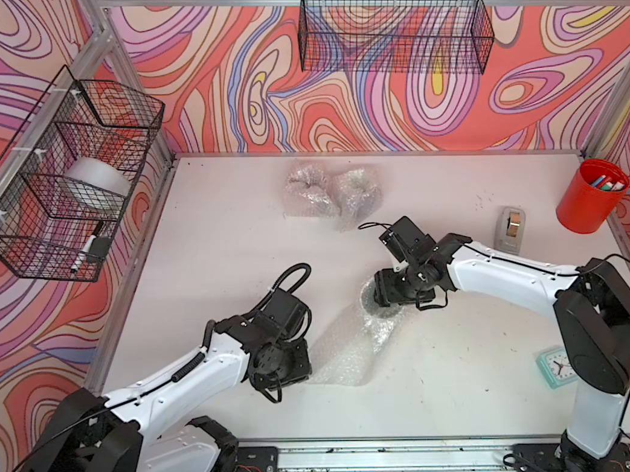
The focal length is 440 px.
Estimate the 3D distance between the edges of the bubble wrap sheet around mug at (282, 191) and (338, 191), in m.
0.129
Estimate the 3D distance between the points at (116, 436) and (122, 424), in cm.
2.1
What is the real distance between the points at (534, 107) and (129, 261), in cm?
109.2
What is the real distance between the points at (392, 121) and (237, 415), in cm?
78.2
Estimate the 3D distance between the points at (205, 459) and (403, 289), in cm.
39.7
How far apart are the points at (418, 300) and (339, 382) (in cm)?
22.4
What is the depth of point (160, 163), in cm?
123.9
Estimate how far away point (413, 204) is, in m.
1.115
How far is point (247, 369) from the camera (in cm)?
59.3
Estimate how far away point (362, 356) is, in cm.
87.5
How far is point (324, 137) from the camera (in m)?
1.228
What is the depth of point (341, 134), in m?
1.225
